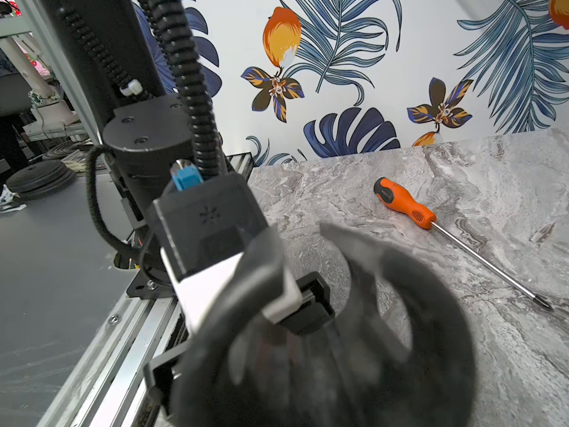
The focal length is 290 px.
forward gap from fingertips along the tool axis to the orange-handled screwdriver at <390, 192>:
13.7 in
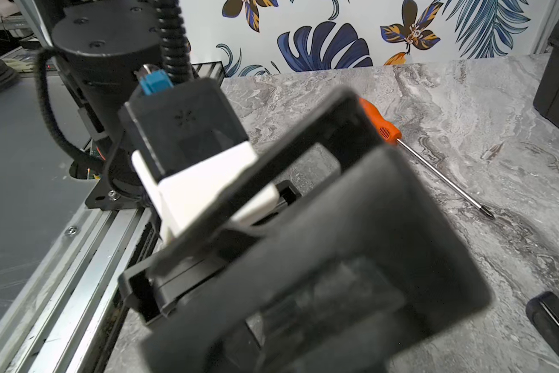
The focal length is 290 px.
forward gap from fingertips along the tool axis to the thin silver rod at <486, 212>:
8.1 in
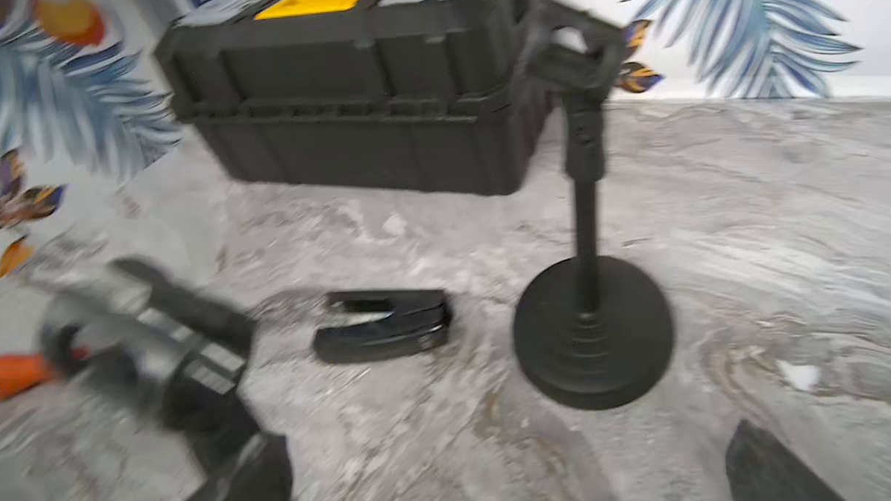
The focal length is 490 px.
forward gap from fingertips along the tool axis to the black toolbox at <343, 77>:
15.4 in
